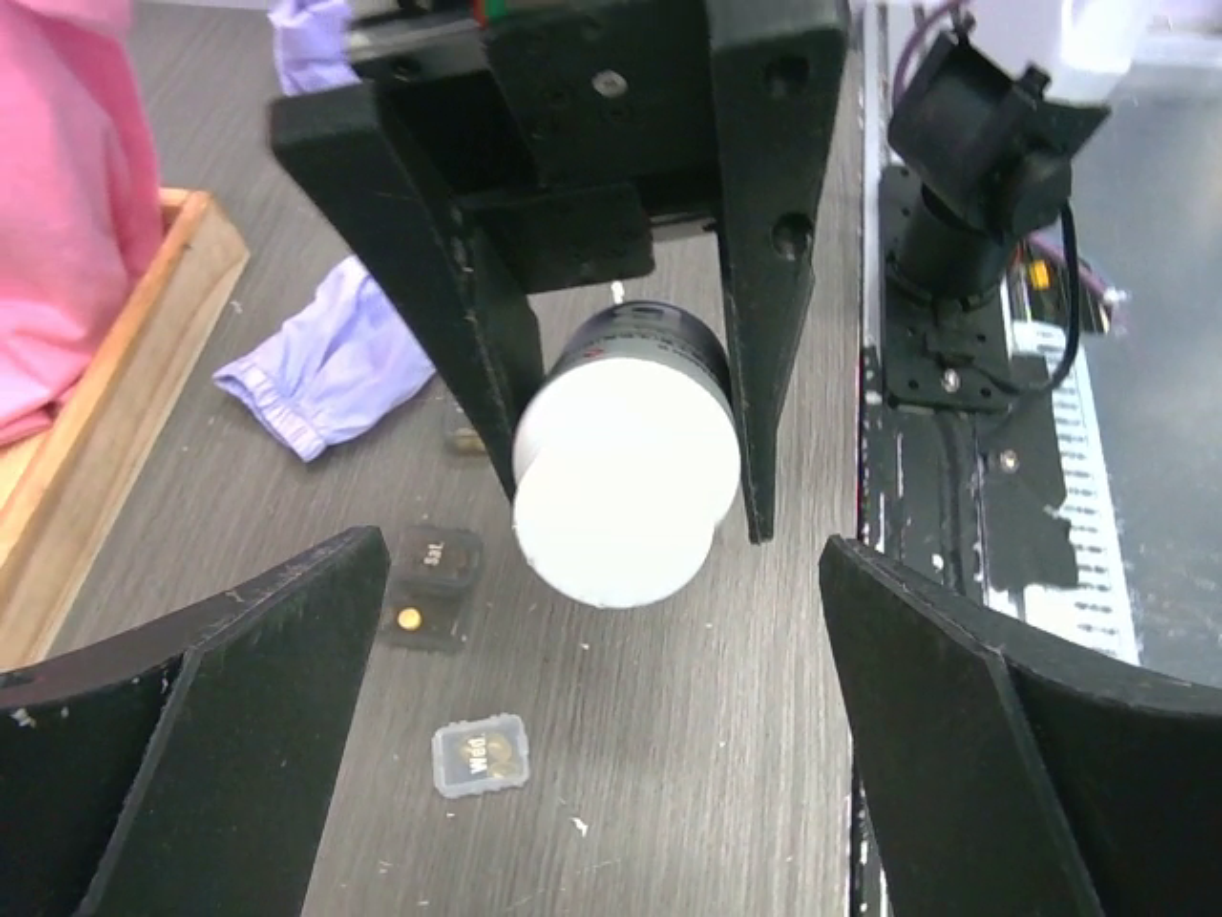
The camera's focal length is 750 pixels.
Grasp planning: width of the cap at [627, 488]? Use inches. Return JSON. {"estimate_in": 1.5}
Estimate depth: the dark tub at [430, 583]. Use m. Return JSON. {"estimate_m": 0.359}
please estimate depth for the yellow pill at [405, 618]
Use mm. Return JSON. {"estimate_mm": 367}
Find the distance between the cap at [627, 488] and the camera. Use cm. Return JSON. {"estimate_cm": 14.0}
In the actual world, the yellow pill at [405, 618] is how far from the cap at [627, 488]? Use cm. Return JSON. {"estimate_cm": 26.0}
